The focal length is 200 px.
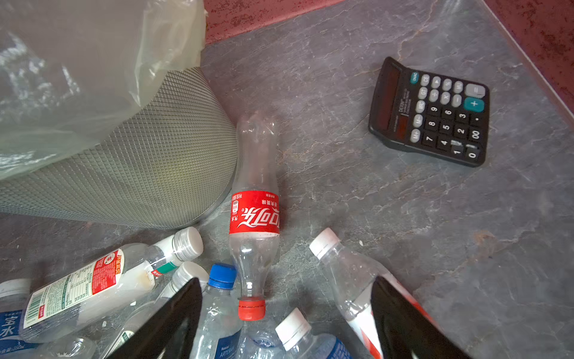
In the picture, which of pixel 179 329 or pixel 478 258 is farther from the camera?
pixel 478 258

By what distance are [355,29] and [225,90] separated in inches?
10.56

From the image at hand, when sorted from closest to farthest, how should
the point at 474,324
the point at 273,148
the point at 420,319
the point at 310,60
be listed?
the point at 420,319
the point at 474,324
the point at 273,148
the point at 310,60

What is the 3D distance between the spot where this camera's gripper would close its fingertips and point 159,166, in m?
0.18

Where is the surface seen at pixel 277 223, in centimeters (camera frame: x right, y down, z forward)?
(-0.7, 5.6, 24.6)

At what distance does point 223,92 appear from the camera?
15.50 inches

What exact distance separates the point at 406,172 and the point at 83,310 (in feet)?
1.42

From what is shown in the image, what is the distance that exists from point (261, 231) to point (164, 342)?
0.16m

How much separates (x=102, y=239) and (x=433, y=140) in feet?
1.70

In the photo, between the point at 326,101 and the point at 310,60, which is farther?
the point at 310,60

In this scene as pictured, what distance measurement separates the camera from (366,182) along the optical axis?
0.28m

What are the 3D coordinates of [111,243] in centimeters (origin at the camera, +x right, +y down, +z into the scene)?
(-28.3, 10.5, 33.0)

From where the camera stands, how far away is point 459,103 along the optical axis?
265 mm

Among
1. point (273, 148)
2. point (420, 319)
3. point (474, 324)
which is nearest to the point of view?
point (420, 319)

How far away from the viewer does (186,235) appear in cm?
26.5

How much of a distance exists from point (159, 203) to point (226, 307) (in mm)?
137

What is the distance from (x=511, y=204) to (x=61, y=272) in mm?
647

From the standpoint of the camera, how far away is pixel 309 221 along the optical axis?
10.80 inches

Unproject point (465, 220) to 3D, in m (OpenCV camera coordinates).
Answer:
(0.213, 0.050, 0.236)

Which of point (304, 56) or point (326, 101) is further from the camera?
point (304, 56)

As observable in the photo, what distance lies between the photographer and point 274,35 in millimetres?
419

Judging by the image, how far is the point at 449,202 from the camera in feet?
0.81

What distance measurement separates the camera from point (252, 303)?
21.6 cm

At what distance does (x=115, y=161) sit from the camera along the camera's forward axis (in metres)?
0.16

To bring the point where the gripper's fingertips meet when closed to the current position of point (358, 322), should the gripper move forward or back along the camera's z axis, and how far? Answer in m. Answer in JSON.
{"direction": "forward", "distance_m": 0.085}

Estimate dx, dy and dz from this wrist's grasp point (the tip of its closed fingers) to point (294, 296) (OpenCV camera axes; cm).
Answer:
(1.5, 9.0, 15.4)

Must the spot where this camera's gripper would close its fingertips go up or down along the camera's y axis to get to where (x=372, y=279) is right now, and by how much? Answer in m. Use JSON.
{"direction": "down", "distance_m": 0.041}
